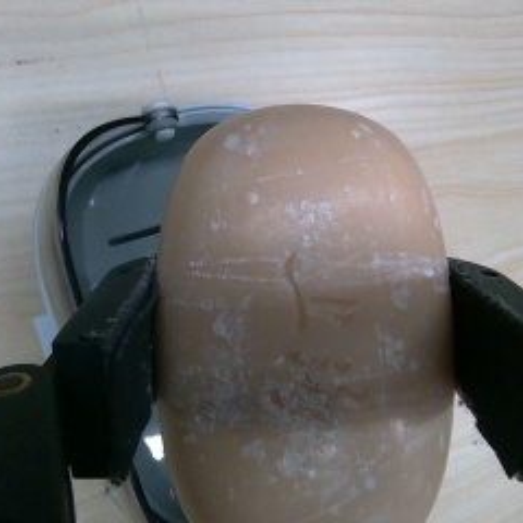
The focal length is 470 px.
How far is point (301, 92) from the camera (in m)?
0.21
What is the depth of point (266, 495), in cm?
7.9
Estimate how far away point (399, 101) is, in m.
0.22
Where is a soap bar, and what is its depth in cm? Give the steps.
Pixel: (306, 306)
Edge pixels: (157, 313), (449, 313)
Apparent size = 449 - 157 = 292 px
Actual size ≈ 5.4 cm
Distance from the camera = focal length * actual size / apparent size = 470 * 5.4 / 292 = 8.7 cm
